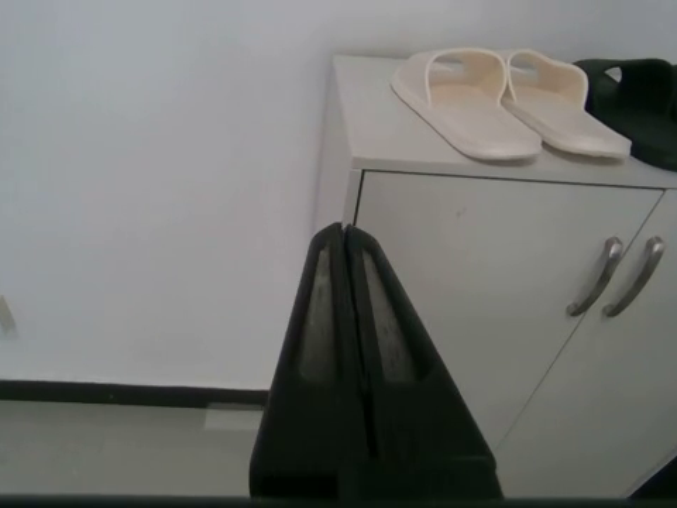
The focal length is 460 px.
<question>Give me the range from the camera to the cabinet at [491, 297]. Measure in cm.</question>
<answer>43</answer>
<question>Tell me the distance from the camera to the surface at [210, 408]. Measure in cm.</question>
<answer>90</answer>
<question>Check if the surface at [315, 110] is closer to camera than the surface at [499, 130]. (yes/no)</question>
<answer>no</answer>
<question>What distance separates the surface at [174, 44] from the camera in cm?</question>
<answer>52</answer>
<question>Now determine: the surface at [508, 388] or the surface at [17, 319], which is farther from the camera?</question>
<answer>surface at [17, 319]</answer>
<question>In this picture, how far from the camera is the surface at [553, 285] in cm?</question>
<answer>43</answer>
